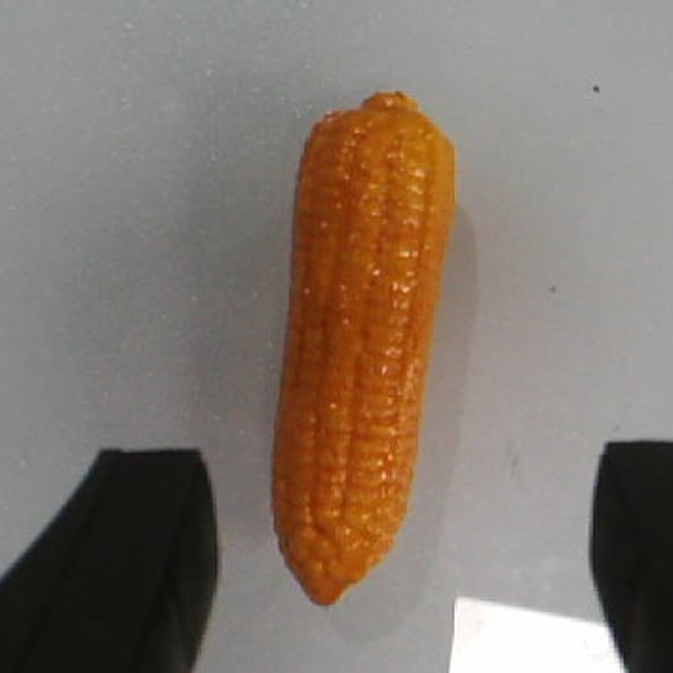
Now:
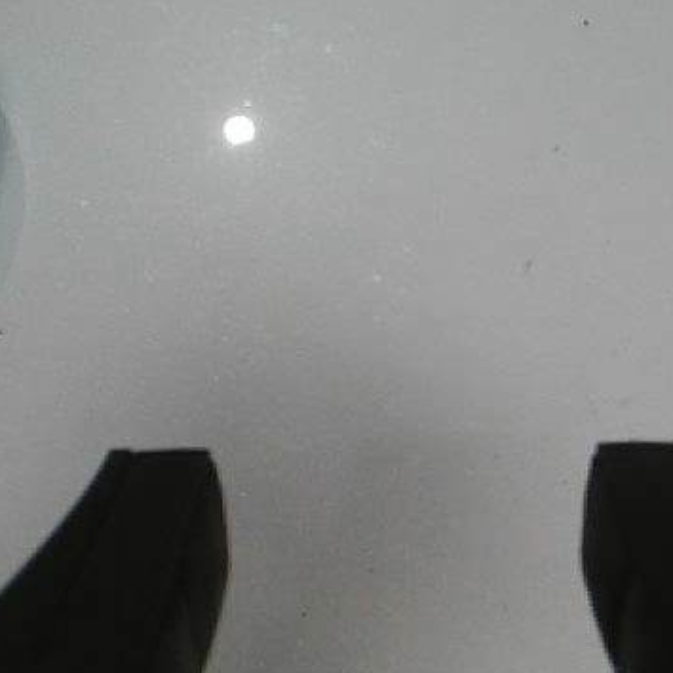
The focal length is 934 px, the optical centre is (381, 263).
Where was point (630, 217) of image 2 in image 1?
[645, 391]
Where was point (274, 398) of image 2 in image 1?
hidden
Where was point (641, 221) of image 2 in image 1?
[660, 396]
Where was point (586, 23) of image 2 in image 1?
[597, 88]
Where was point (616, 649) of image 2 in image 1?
on the gripper
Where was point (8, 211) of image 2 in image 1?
out of view
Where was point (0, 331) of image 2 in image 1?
out of view
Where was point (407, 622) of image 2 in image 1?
out of view
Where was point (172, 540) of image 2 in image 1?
on the gripper
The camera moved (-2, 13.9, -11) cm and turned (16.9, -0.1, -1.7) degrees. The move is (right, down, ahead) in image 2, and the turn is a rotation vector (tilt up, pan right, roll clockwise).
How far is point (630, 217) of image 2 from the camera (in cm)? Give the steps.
Same point in image 1: (645, 391)
Lens distortion: small
Without the rotation = (645, 391) rotated by (-16.9, 0.1, 1.7) degrees = (663, 702)
Disparity in y = 702 - 217 = 485 px
Pixels from centre = 702 - 263 = 439 px
Depth = (focal length * move down - pixels from centre * move ahead) / disparity = (934 * 13.9 - 439 * (-11)) / 485 = (12982.6 - (-4829)) / 485 = 17811.6 / 485 = 36.7 cm
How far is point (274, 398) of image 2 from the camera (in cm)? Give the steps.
Same point in image 1: hidden, so can't triangulate
Estimated depth: about 33.8 cm
